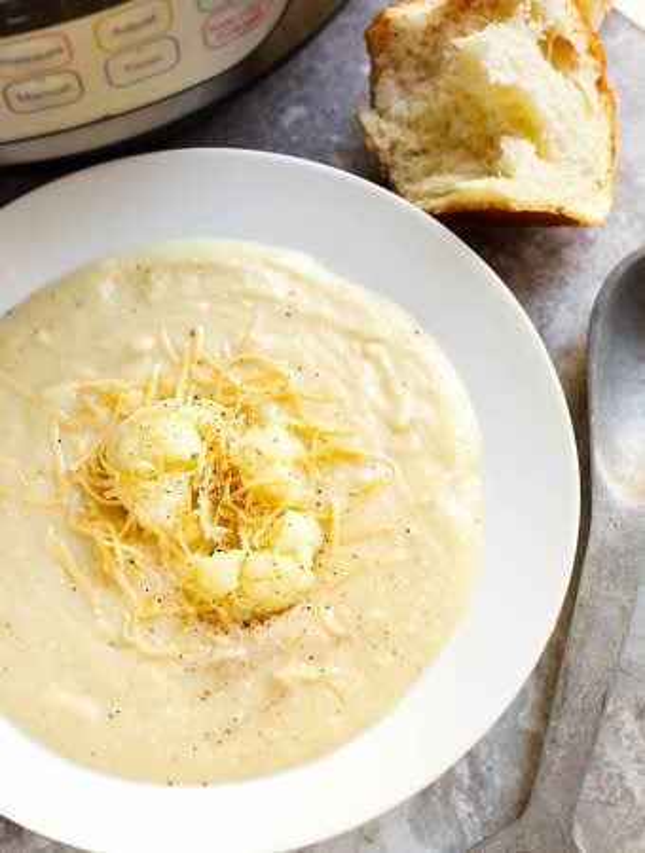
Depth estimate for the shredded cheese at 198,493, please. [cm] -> about 55.8 centimeters
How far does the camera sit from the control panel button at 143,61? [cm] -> about 55.1 centimeters
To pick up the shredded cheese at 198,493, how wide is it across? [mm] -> about 100 millimeters
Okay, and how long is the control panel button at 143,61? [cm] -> about 2.2 centimeters
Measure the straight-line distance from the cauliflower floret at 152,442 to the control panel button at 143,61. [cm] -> about 11.4 centimeters
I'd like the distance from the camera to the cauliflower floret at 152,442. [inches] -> about 21.7 inches
